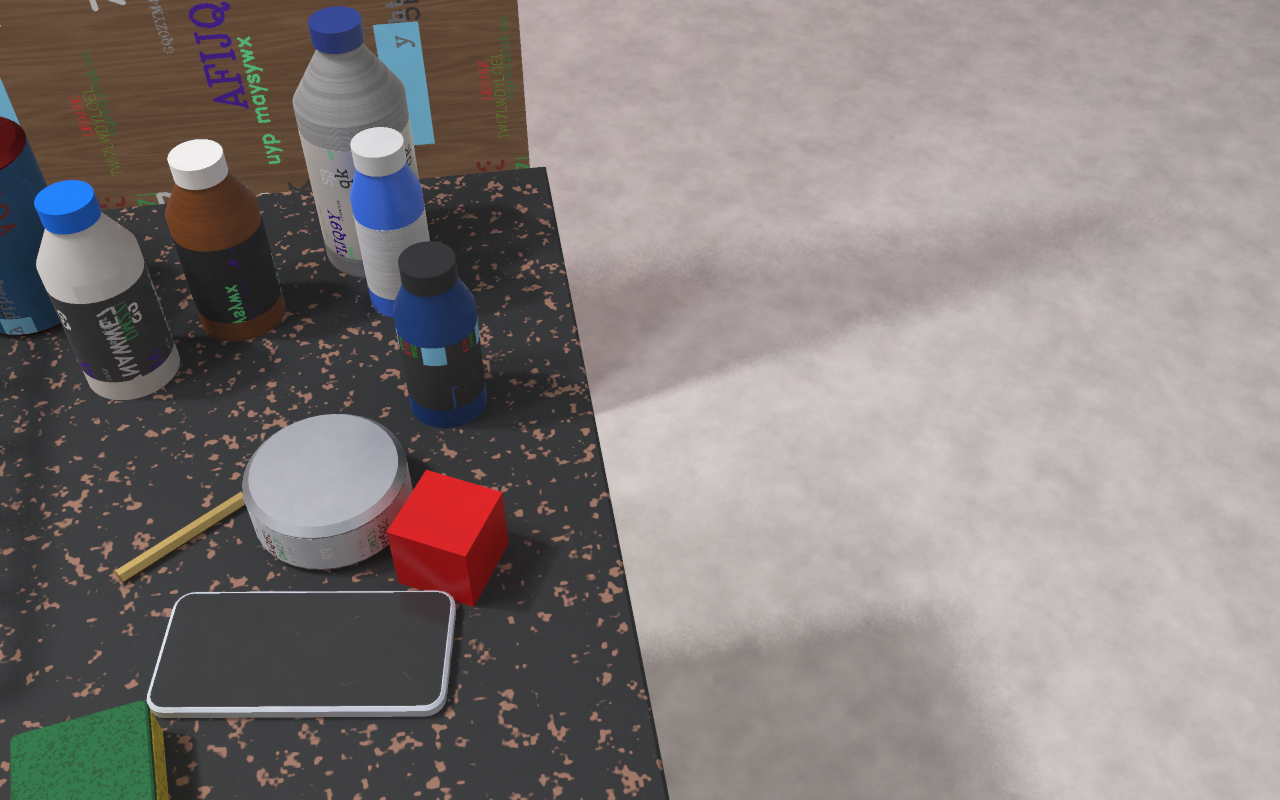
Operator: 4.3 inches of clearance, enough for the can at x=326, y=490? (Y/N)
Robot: Y
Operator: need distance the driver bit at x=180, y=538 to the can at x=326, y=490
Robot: Just about 3.4 inches.
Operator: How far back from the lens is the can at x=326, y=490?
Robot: Depth: 25.4 inches.
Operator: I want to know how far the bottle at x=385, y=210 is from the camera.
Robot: Estimated at 28.6 inches.
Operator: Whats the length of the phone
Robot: Probably 5.6 inches.
